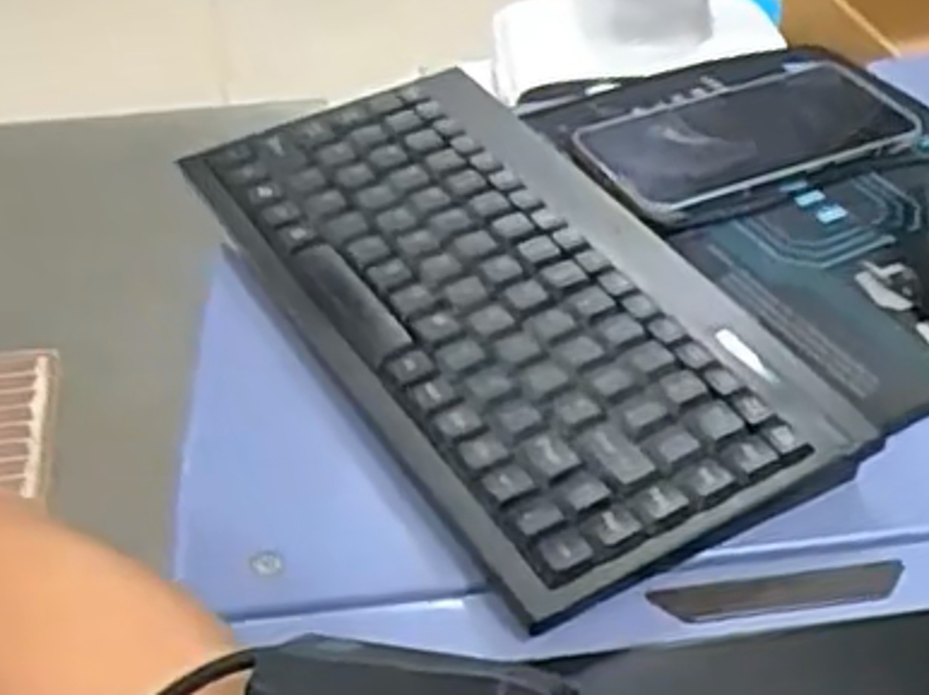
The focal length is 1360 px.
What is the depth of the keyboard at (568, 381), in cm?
53.4
